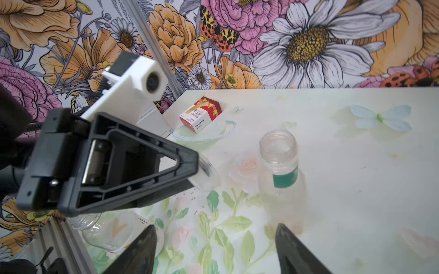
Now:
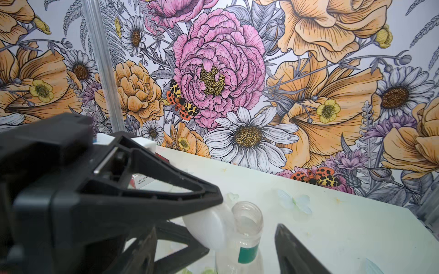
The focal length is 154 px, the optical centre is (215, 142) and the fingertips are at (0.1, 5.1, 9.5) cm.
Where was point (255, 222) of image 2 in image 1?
[286, 150]
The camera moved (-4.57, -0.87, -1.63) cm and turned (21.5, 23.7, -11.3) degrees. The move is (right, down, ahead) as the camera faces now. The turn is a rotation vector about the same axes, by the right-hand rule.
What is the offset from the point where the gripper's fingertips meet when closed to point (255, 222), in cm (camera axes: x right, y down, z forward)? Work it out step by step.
Same point in image 1: (286, 150)
Lens distortion: small
Corrected for the turn = (286, 150) rotated by (-21.5, -23.7, 11.3) degrees = (212, 217)
Parallax in x = 212 - 255 = -43 px
Pixels from centre = 212 - 215 = -3 px
Depth = (focal length × move right - pixels from centre × move ahead) / parallax = (154 × (-4.57) - (-3) × (-1.63)) / (-43) = (-703.78 - 4.89) / (-43) = -708.67 / (-43) = 16.5 cm
Right of the camera ≈ 4.3 cm
Down from the camera ≈ 8.0 cm
Offset = (right, down, depth) - fingertips = (4.3, 8.0, 16.5) - (0.1, 5.1, 9.5) = (4.2, 2.9, 7.0) cm
Between the fingers? no
